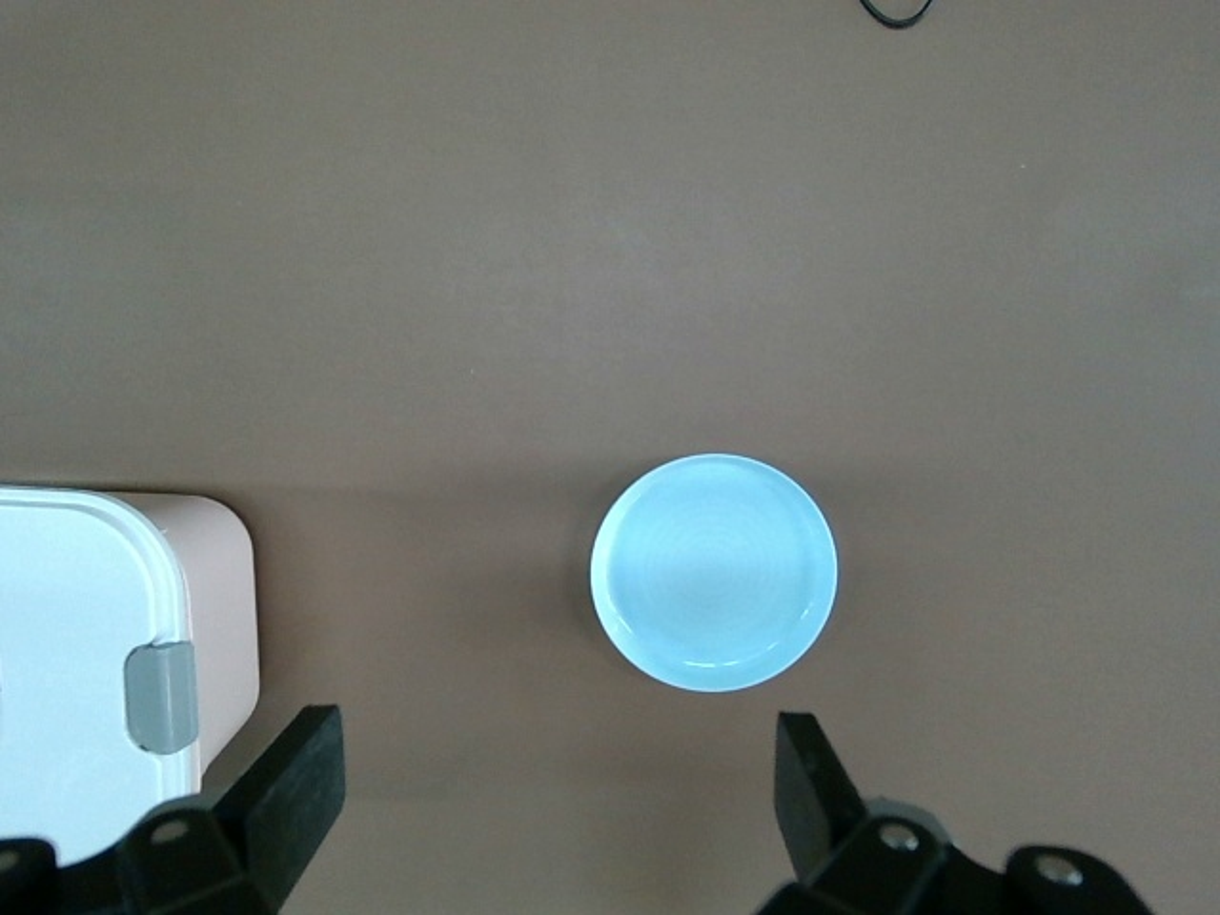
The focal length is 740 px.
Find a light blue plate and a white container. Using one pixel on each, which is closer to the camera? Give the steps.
Light blue plate: pixel (713, 572), depth ~ 56.7 cm
White container: pixel (128, 637), depth ~ 42.5 cm
Depths: 42.5 < 56.7
Closer to the camera: white container
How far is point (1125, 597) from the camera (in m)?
0.567
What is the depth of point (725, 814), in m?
0.599
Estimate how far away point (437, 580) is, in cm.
58.0
